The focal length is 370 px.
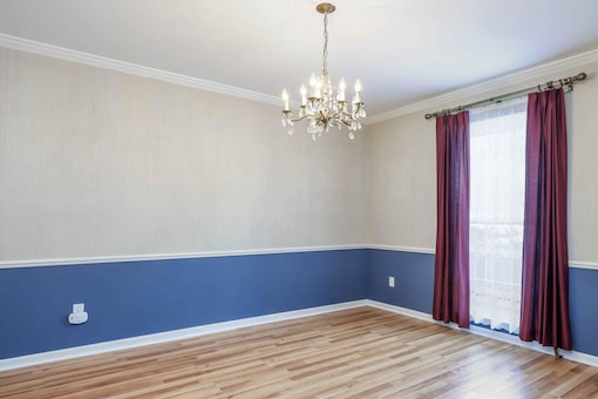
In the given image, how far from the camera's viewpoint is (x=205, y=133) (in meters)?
4.22

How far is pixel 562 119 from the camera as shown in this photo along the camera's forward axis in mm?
3326

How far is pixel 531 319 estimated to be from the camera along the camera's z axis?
3401 millimetres

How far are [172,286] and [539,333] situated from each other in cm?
367

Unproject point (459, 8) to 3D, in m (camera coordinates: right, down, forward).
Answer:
(1.13, -1.33, 2.62)

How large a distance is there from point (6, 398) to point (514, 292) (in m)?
4.37

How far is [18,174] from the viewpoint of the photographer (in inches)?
130

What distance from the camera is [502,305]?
372 cm

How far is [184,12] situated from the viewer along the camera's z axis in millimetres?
2793

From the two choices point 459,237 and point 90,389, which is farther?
point 459,237

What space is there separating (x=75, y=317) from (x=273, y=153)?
268cm

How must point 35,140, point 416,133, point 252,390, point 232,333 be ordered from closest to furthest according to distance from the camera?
point 252,390 < point 35,140 < point 232,333 < point 416,133

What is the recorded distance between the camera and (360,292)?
5.36 meters

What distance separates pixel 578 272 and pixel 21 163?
496cm

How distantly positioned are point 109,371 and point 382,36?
3547mm

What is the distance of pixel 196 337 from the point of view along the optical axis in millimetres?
3952

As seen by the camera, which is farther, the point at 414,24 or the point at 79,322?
the point at 79,322

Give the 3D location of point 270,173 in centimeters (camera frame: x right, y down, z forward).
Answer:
(-35, -32, 464)

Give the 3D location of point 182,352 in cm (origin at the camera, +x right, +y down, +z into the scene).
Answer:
(-110, 146, 351)

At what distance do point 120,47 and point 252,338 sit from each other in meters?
3.03

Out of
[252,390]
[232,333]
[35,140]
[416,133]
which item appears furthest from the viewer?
[416,133]

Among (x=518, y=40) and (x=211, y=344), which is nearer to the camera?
(x=518, y=40)

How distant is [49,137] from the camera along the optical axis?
11.2 feet
